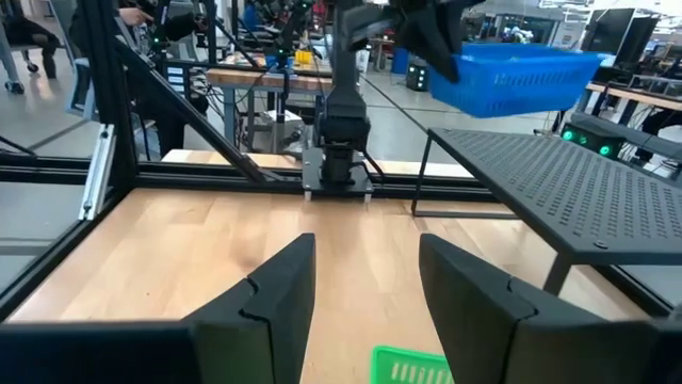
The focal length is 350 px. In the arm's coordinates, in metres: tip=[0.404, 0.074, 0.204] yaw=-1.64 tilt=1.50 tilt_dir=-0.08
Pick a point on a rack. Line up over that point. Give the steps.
Rack: pixel (575, 181)
Spot straight below the gripper: below the picture
Error right in the picture ≈ 0.259 m
Error up in the picture ≈ 0.260 m
Picture right, in the arm's axes = (cos(yaw), sin(yaw)) = (cos(-1.64), sin(-1.64)) = (-0.069, -0.998)
Picture up, in the arm's axes = (-sin(yaw), cos(yaw)) = (0.998, -0.069)
Move = error right × picture right + error up × picture up = 0.259 × (-0.069, -0.998) + 0.260 × (0.998, -0.069) = (0.242, -0.276) m
Goal = tip + move = (0.404, 0.074) + (0.242, -0.276) = (0.646, -0.202) m
Distance to move = √(0.242² + (-0.276)²) = 0.367 m
Lined up already (within 0.02 m)? 0.367 ≥ 0.02, so no
